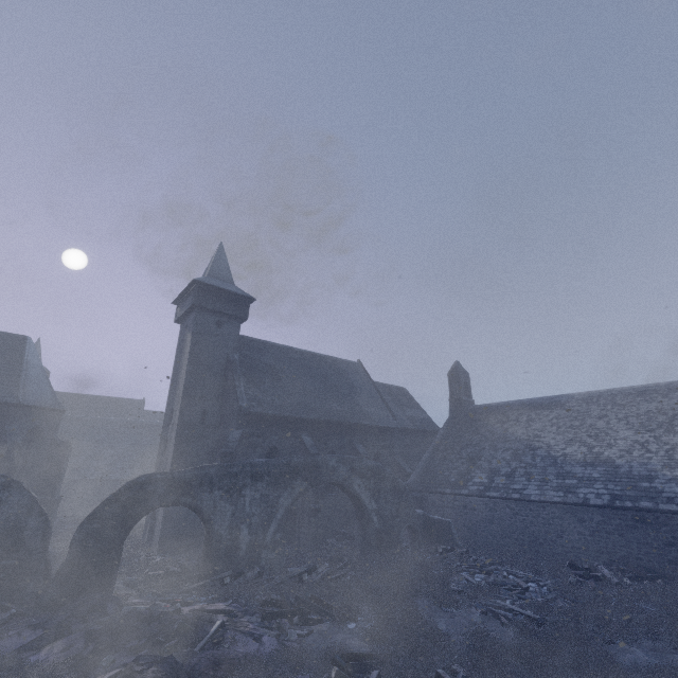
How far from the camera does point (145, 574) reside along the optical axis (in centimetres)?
1327

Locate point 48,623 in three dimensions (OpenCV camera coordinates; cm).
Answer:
(-777, 760, 906)

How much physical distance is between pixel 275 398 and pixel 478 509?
45.0ft

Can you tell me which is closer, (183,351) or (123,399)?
(183,351)

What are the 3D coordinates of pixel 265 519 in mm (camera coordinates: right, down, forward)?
(-3122, 7659, 14375)

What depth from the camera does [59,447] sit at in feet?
69.1

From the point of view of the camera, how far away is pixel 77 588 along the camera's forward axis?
10.6m

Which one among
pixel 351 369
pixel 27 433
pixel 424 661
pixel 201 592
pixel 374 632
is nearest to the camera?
pixel 424 661

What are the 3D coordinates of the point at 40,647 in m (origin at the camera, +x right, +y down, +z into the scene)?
(-7.26, 7.52, 8.25)

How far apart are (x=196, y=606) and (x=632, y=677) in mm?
11690

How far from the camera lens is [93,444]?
34875 millimetres

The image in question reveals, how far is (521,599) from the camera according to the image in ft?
39.2

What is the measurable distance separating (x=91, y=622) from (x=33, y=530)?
14.1ft

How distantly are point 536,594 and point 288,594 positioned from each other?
8.86 m

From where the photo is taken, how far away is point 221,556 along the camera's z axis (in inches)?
513

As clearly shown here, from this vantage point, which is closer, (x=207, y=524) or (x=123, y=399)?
(x=207, y=524)

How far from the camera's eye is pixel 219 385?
2122 cm

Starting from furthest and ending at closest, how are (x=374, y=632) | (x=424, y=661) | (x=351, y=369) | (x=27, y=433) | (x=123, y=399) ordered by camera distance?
1. (x=123, y=399)
2. (x=351, y=369)
3. (x=27, y=433)
4. (x=374, y=632)
5. (x=424, y=661)

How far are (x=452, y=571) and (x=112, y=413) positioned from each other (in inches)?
1974

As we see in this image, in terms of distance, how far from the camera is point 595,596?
11.7m

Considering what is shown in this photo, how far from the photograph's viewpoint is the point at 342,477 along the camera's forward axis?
17000mm

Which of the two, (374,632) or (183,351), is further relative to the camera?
(183,351)

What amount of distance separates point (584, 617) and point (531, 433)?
1285 centimetres
